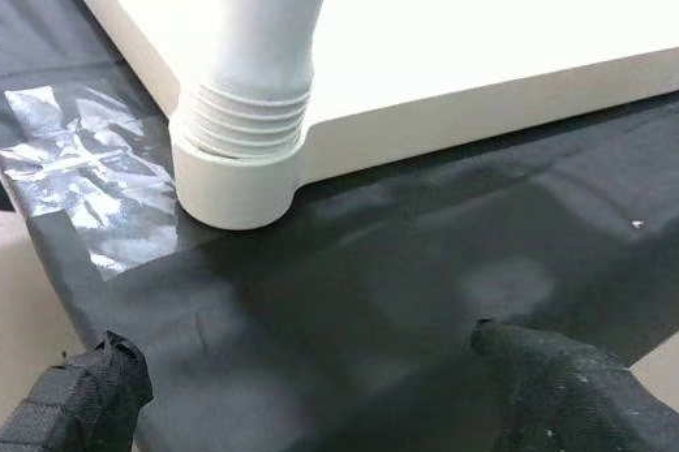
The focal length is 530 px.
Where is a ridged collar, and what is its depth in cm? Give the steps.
Location: (249, 120)
Endpoints: (179, 96), (306, 113)
Span in the image = sqrt((306 - 179)**2 + (113 - 96)**2) = 128 px
True span ~ 5.3 cm
Distance = focal length * true span / span in the image = 530 * 5.3 / 128 = 21.9 cm
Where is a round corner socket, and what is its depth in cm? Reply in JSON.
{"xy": [236, 190], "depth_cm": 22.7}
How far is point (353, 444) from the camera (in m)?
0.20
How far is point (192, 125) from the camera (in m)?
0.22
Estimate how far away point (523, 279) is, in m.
0.25
